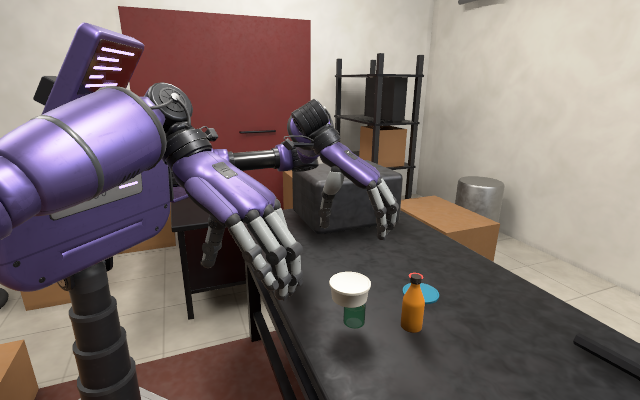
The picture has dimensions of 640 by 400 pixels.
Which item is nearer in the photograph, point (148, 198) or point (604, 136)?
point (148, 198)

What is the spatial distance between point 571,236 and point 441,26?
284.3 cm

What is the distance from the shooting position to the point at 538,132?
11.162 feet

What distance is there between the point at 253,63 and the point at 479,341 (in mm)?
3619

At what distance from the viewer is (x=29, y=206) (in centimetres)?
43.0

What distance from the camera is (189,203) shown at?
2623mm

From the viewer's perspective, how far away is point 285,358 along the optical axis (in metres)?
2.109

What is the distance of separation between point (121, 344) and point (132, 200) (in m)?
0.486

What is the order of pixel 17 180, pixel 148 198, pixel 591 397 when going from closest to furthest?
pixel 17 180 < pixel 591 397 < pixel 148 198

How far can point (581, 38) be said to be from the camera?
296.3cm

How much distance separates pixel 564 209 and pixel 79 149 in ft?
12.328

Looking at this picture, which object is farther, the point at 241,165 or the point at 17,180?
the point at 241,165

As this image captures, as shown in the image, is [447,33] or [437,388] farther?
[447,33]

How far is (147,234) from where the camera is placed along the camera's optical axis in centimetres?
114.1

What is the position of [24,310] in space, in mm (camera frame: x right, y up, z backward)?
(-2085, -780, -2542)

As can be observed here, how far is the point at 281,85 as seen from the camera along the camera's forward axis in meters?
4.089

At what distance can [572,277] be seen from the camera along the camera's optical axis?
3.033 metres

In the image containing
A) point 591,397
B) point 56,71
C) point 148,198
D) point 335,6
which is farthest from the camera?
point 335,6

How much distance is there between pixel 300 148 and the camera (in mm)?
1137

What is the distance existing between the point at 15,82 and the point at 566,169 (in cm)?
496.9

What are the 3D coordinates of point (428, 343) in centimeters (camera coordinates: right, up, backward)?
(31.9, -42.2, -106.0)

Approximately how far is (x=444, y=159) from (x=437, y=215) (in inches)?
79.28

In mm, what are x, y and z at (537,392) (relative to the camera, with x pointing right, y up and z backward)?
(540, -478, -895)
